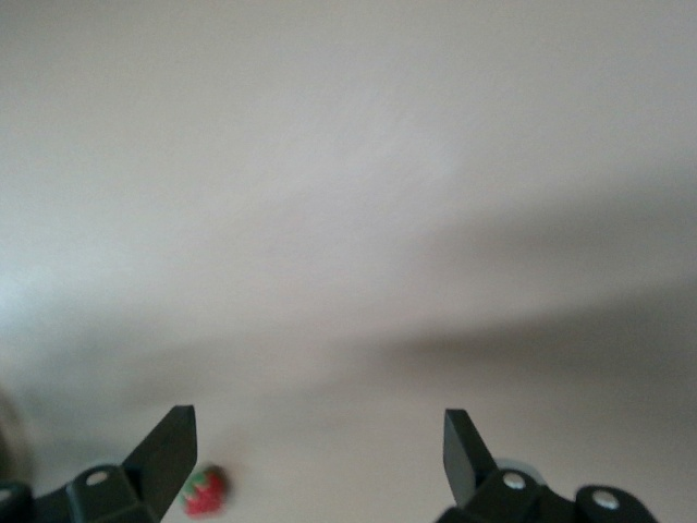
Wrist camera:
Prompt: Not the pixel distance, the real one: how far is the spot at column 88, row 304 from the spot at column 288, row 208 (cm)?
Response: 20.0 centimeters

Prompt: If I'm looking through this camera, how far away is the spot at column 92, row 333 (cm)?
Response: 35.1 centimeters

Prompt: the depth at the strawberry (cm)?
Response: 32.8 centimeters

